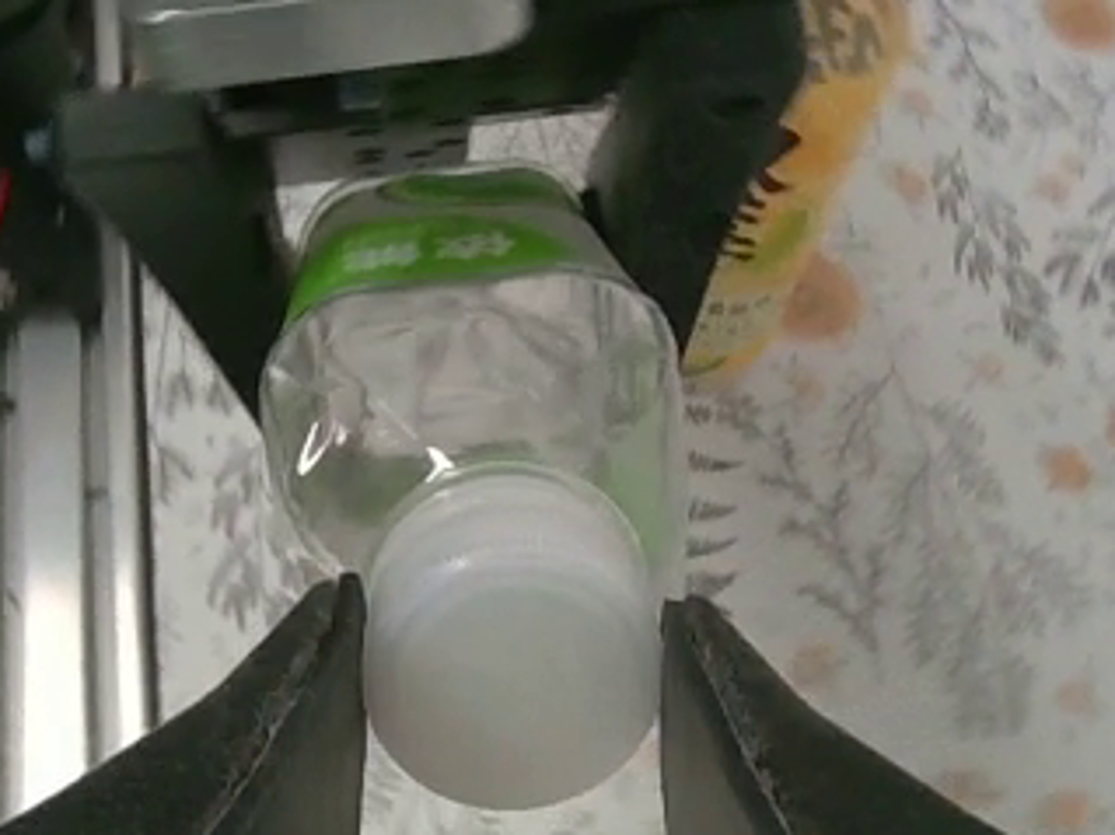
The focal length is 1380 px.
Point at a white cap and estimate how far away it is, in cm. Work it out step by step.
Location: (508, 585)
Edge pixels: (512, 469), (512, 808)
Span in the image = 808 - 469 = 339 px
Real span ≈ 3.8 cm
Depth = focal length * real span / span in the image = 1380 * 3.8 / 339 = 15.5 cm
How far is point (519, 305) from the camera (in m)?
0.19
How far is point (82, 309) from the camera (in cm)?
50.5
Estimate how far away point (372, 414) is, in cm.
17.7
